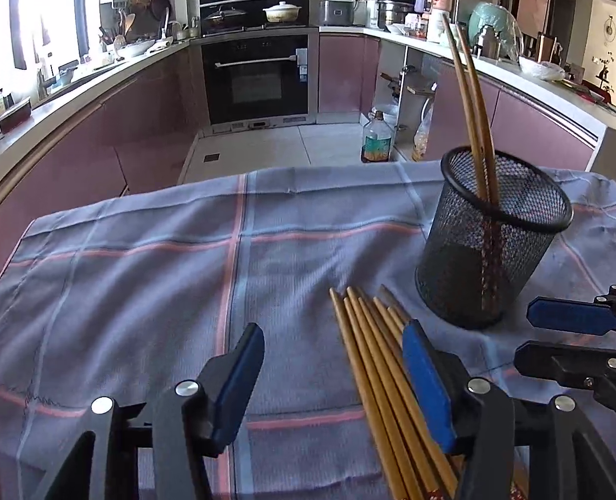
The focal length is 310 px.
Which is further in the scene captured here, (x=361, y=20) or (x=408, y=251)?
(x=361, y=20)

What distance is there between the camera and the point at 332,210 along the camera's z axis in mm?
277

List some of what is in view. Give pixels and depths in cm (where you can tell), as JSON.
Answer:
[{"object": "oil bottle", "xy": [377, 139], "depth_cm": 164.9}, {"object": "black mesh cup", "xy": [491, 246]}, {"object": "checked blue cloth", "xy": [131, 276], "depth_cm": 21.9}]

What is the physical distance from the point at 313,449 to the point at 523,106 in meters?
0.97

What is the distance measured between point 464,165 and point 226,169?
5.848 ft

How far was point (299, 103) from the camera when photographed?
2.15 meters

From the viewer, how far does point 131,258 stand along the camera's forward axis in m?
0.23

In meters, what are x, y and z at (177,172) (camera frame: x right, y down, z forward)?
(-0.740, -0.432, 1.586)

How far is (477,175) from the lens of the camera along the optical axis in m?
0.17

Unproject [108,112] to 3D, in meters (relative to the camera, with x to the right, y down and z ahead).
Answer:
(-0.638, -0.428, 0.747)

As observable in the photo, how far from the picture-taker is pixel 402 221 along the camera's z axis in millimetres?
261

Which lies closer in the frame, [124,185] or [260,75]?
[124,185]

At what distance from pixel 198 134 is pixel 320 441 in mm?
2414

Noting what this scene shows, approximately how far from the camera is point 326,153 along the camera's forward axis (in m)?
1.90

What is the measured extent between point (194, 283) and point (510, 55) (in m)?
1.74

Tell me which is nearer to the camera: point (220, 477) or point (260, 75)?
point (220, 477)

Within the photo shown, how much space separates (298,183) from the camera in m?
0.30

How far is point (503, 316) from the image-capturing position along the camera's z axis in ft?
0.61
